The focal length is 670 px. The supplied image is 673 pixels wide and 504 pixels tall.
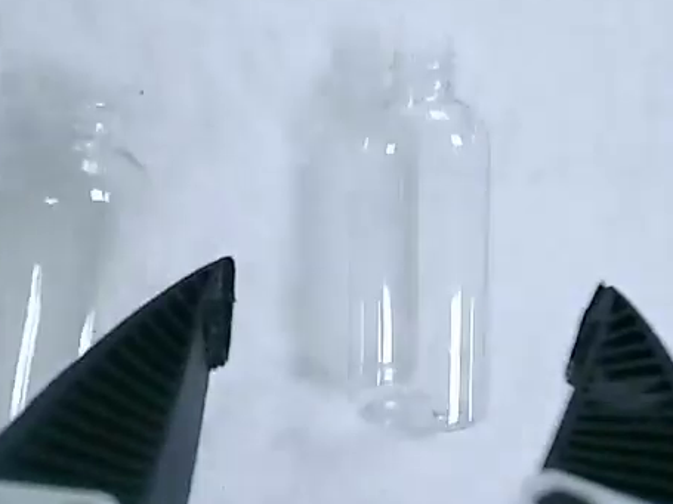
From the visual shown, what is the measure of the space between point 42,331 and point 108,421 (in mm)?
100

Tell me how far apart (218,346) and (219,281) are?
0.040ft

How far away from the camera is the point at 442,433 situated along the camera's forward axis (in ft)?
0.785

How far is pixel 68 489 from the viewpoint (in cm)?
8.0

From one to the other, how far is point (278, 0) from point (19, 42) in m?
0.081

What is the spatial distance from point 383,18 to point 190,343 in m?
0.160

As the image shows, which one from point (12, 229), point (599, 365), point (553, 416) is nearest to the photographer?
point (599, 365)

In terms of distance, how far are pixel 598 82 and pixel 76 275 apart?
0.700ft

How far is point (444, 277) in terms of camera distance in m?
0.239

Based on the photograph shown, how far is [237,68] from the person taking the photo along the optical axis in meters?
0.206

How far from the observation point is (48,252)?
180 mm

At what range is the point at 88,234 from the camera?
18.5 centimetres

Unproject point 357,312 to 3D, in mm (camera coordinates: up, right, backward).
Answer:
(-20, 7, -223)

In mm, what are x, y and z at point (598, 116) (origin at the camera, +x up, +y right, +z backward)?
(55, 105, -273)

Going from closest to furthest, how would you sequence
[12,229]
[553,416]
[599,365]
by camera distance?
1. [599,365]
2. [12,229]
3. [553,416]

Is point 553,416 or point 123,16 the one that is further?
point 553,416

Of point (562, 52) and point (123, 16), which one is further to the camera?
point (562, 52)

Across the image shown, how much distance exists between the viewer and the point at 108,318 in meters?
0.187

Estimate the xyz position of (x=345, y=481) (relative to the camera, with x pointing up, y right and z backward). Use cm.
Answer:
(-7.4, 0.3, -22.2)

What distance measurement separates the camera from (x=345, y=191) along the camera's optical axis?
0.727 feet

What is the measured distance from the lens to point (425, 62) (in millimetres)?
237

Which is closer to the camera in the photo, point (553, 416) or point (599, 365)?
point (599, 365)

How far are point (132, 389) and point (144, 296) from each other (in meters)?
0.096
